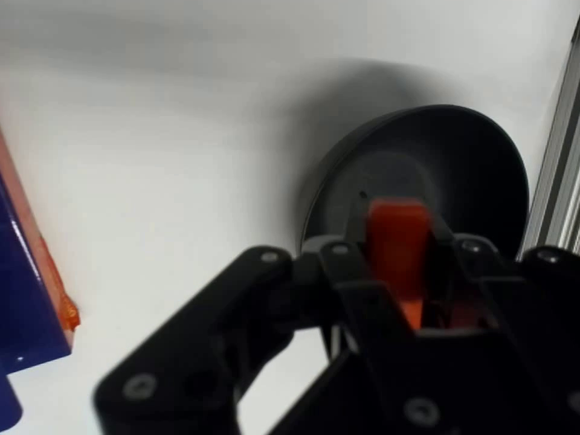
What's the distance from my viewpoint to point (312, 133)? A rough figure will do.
That's 0.33 m.

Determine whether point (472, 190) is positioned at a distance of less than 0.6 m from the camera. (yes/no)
Yes

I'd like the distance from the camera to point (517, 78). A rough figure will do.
About 0.37 m.

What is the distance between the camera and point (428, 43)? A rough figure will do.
It's 0.34 m away.

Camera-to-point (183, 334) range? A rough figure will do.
It's about 0.09 m away.

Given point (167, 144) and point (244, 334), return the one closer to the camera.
Point (244, 334) is the nearer one.

